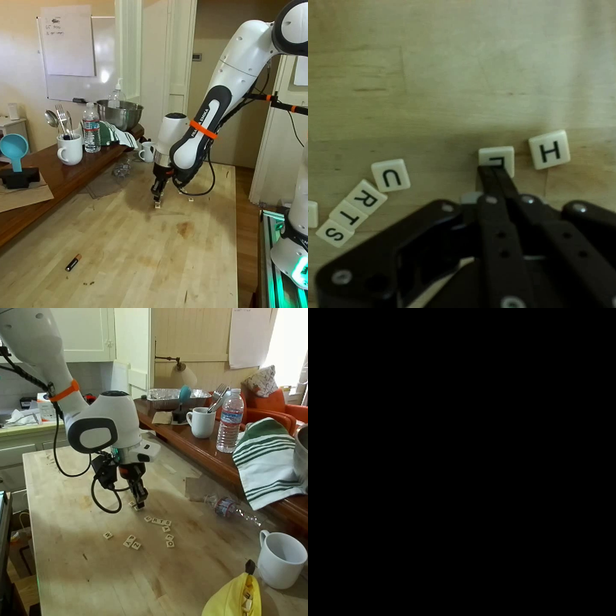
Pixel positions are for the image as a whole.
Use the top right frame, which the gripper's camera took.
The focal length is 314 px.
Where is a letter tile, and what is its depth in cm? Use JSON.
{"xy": [497, 155], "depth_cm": 16.9}
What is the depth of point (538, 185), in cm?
18.1
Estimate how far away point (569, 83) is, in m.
0.151
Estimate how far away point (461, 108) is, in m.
0.159
